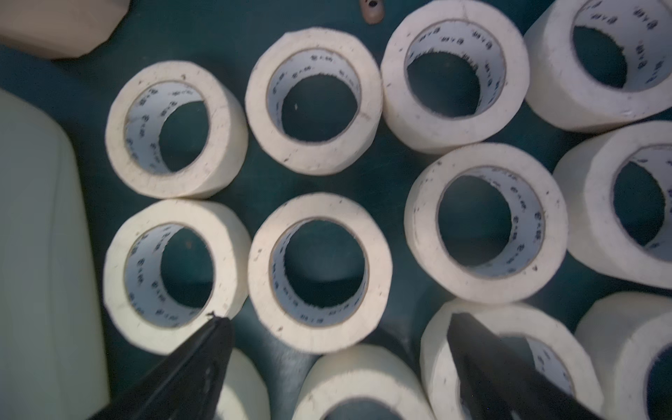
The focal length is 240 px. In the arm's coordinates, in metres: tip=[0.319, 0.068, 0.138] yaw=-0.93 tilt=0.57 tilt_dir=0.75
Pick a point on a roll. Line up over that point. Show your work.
Roll: at (319, 335)
Going straight down, the gripper lands at: (344, 277)
Gap right in the image ≈ -0.019 m
Gap up in the image ≈ -0.037 m
Image right, in the arm's axes = (cos(yaw), sin(yaw)) = (cos(-0.93), sin(-0.93)) = (0.598, -0.802)
Image up, in the arm's axes = (-sin(yaw), cos(yaw)) = (0.802, 0.598)
Move = gap right · image right + gap up · image up = -0.019 · (0.598, -0.802) + (-0.037) · (0.802, 0.598) = (-0.041, -0.007) m
Goal = tip + move = (0.319, 0.068) + (-0.041, -0.007) = (0.278, 0.061) m
Length of the move = √((-0.041)² + (-0.007)²) = 0.042 m
Lined up before moving (within 0.02 m)? 0.042 ≥ 0.02, so no
